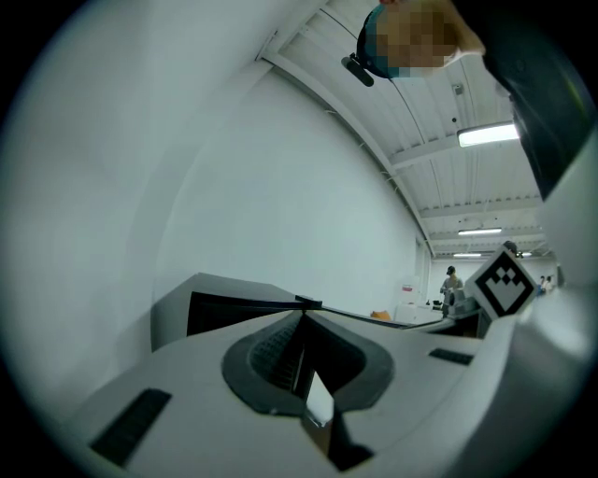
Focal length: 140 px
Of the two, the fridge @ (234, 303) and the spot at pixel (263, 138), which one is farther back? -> The spot at pixel (263, 138)
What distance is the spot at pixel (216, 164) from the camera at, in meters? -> Roughly 0.60 m
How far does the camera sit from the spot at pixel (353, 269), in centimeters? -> Roughly 120 cm
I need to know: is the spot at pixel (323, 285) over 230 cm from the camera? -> No
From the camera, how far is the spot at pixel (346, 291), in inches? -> Roughly 44 in
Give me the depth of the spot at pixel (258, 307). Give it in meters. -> Roughly 0.38 m
